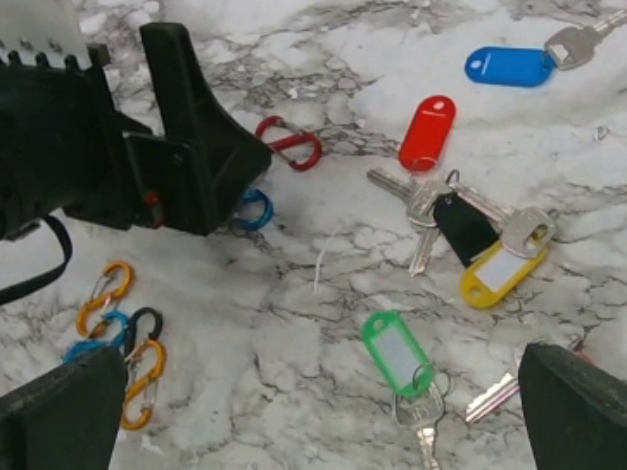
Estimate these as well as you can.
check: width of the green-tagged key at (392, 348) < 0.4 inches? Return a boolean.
false
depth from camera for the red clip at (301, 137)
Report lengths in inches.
15.7 inches
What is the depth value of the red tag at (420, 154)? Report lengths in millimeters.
361 millimeters
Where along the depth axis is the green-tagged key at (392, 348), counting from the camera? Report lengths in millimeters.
334 millimeters
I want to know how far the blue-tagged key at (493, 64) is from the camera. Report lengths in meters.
0.367 meters
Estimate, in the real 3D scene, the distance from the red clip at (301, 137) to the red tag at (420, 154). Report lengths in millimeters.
78 millimeters
